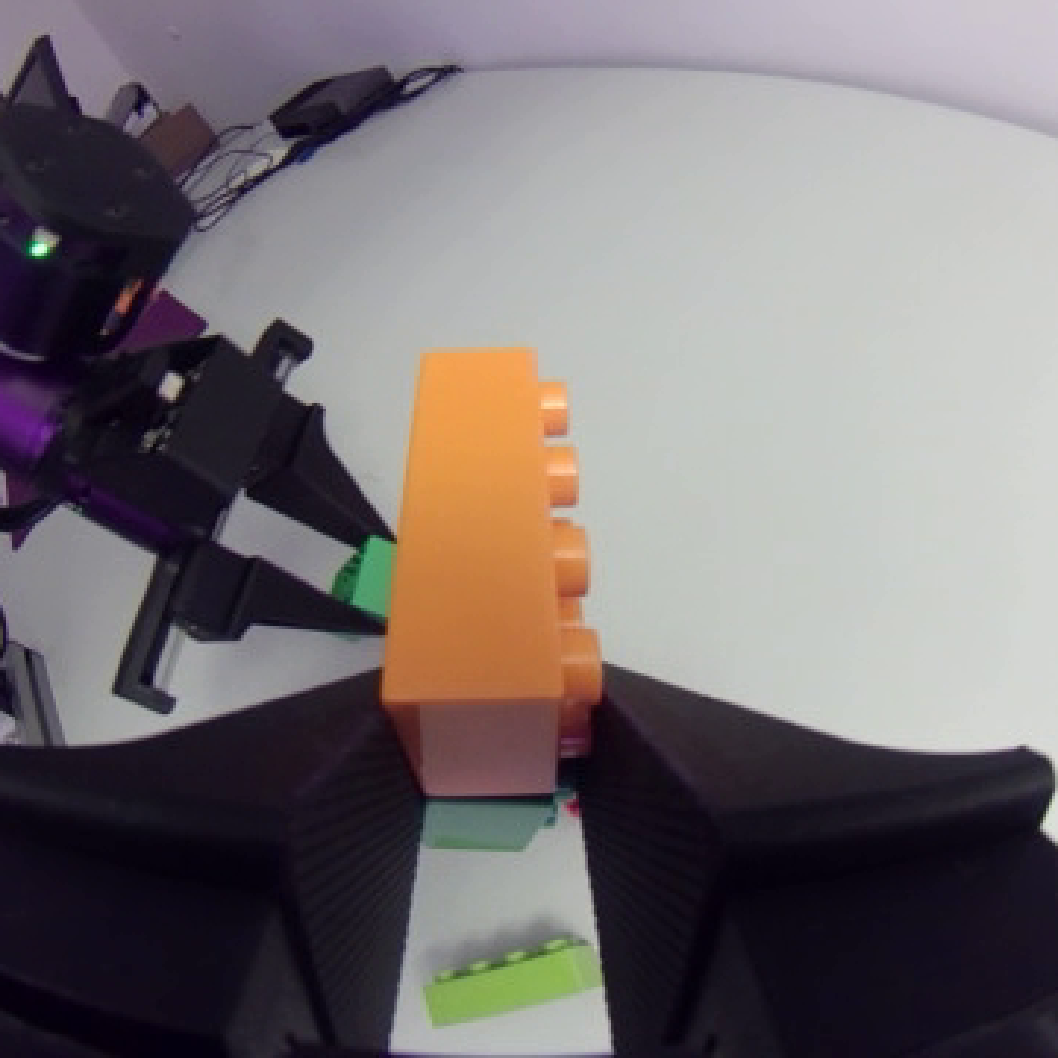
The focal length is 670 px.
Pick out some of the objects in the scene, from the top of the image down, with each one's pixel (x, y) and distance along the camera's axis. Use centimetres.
- brown cardboard box: [180, 136], 174.4 cm
- lime green toy brick: [362, 583], 26.6 cm
- lime green toy brick: [559, 968], 19.7 cm

